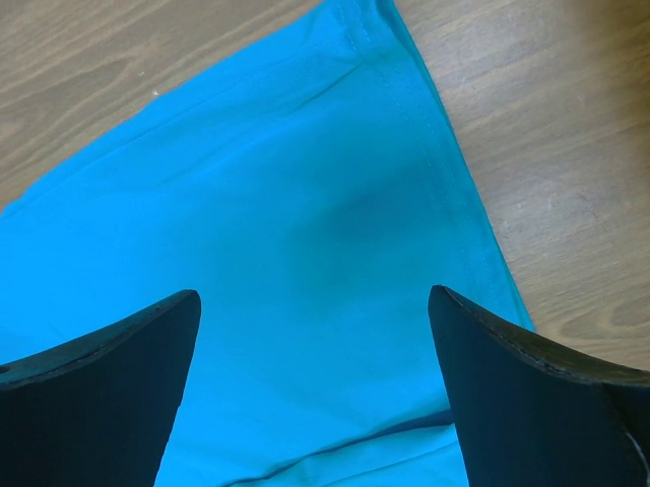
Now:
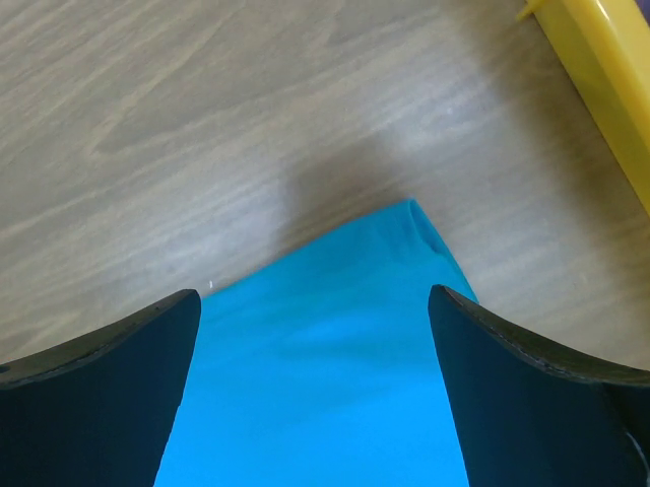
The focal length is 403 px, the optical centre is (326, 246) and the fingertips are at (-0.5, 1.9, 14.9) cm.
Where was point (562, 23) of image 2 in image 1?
out of view
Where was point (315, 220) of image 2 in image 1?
[267, 12]
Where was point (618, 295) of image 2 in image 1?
[618, 124]
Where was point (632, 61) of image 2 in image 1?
out of view
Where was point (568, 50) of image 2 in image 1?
out of view
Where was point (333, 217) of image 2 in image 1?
[288, 9]
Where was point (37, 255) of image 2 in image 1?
out of view
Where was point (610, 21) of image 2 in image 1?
out of view
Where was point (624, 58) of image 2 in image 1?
out of view
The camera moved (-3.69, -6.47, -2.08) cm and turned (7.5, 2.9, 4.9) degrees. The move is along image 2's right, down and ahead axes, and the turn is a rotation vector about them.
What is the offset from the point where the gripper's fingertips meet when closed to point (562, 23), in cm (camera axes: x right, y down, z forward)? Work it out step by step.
In image 1: out of view, so can't triangulate
Estimated depth ≈ 16.1 cm
Right of the camera = (x - centre x) * depth / focal length = (562 - 326) * 16.1 / 403 = 9.4 cm
Down from the camera = (y - centre y) * depth / focal length = (23 - 246) * 16.1 / 403 = -8.9 cm
From the fingertips = (right, down, depth) - fingertips = (9.4, -8.9, 16.1) - (-0.5, 1.9, 14.9) = (9.9, -10.8, 1.2) cm
If I closed now, would that point be between the fingertips? no
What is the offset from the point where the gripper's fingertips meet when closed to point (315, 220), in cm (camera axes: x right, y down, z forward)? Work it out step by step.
In image 1: (267, 12)
Lens distortion: small
With the camera's turn undone = (267, 12) rotated by (-7.5, -2.9, -4.9) degrees = (234, 82)
Parallax in y = 82 - 220 = -138 px
Pixels from centre = 82 - 246 = -164 px
Depth = (focal length * move down - pixels from centre * move ahead) / parallax = (403 * (-6.47) - (-164) * (-2.08)) / (-138) = (-2607.41 - 341.12) / (-138) = -2948.53 / (-138) = 21.4 cm
Right of the camera = (x - centre x) * depth / focal length = (315 - 326) * 21.4 / 403 = -0.6 cm
Down from the camera = (y - centre y) * depth / focal length = (220 - 246) * 21.4 / 403 = -1.4 cm
From the fingertips = (right, down, depth) - fingertips = (-0.6, -1.4, 21.4) - (-0.5, 1.9, 14.9) = (-0.1, -3.3, 6.5) cm
If I closed now, would that point be between the fingertips? no
